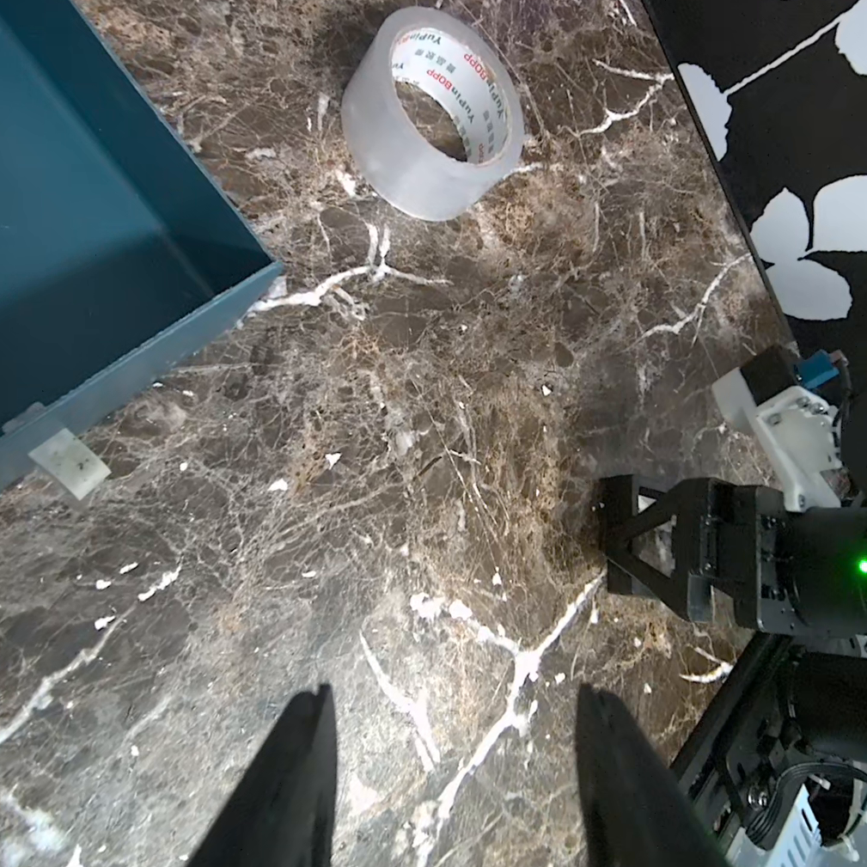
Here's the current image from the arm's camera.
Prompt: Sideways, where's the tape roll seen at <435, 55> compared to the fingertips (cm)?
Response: Left: 2.0 cm.

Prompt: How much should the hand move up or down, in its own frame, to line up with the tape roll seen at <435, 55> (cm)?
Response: Up: 9.8 cm.

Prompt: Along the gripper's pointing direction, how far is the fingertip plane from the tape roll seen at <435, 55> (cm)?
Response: 32.9 cm.

